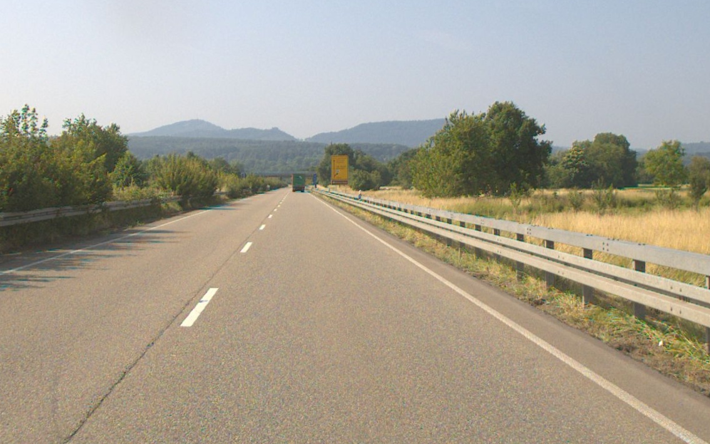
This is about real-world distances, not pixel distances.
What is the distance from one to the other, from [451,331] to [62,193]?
1913cm

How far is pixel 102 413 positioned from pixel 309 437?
1508 millimetres

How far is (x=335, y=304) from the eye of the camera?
1313cm

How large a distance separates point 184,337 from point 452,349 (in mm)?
2658

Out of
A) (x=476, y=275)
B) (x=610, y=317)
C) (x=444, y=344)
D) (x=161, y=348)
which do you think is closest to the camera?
(x=161, y=348)

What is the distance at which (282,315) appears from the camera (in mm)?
11959

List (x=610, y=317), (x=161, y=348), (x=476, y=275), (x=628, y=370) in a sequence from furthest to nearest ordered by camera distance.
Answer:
(x=476, y=275) → (x=610, y=317) → (x=161, y=348) → (x=628, y=370)

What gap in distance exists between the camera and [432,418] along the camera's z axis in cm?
682

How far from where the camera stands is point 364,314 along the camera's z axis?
12140 mm

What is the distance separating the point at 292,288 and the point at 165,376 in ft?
22.9

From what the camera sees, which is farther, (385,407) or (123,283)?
(123,283)

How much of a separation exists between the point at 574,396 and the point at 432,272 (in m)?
10.7

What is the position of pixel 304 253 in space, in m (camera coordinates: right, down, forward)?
(-1.13, 0.68, 22.61)

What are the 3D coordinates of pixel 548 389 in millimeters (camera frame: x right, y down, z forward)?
(1495, 1233, 7915)

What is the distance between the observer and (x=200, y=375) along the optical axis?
8200 millimetres

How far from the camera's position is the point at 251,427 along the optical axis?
646 cm

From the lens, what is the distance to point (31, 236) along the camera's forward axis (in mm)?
25345

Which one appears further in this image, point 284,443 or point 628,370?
point 628,370

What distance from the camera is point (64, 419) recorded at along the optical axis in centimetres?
655

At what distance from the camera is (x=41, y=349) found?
30.4 feet

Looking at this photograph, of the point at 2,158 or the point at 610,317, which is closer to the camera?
the point at 610,317

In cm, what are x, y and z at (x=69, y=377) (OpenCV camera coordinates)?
(-225, 116, 792)

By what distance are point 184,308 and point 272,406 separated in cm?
550
